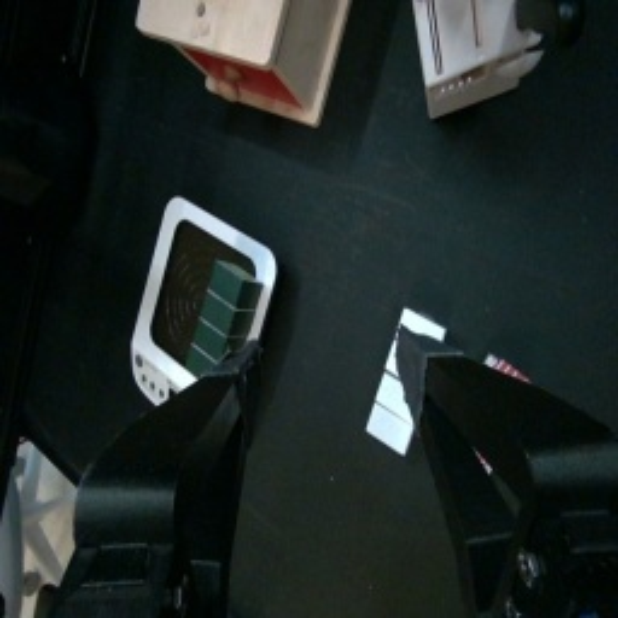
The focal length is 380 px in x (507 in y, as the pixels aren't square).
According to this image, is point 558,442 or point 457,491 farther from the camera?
point 457,491

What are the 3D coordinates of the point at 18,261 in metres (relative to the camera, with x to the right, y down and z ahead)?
(-0.438, -0.051, 0.561)

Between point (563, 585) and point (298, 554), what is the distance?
36.7 cm

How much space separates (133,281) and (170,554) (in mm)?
473

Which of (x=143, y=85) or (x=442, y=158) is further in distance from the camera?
(x=143, y=85)

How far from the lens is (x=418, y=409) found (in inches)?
4.99

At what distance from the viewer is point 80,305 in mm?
533

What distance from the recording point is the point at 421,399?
0.124 meters

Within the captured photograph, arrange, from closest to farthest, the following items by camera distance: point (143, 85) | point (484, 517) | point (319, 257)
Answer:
point (484, 517) → point (319, 257) → point (143, 85)

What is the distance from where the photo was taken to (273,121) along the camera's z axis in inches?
16.24

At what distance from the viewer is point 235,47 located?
0.300 meters

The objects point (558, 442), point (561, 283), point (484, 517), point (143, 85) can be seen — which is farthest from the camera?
point (143, 85)

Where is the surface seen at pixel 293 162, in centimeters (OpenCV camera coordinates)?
(-1.9, -11.5, 40.2)

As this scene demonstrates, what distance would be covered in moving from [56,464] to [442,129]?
61.5 cm

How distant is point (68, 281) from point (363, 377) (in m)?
0.444

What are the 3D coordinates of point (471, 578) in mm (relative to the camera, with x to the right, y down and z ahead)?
(42, 53, 98)

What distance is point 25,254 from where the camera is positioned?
554 mm

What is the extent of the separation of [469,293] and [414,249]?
5.7cm

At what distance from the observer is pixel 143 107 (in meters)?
0.490

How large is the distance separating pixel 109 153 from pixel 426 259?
432mm

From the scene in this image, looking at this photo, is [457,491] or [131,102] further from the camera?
[131,102]

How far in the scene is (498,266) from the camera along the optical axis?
320 millimetres

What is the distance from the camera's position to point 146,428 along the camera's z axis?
86mm
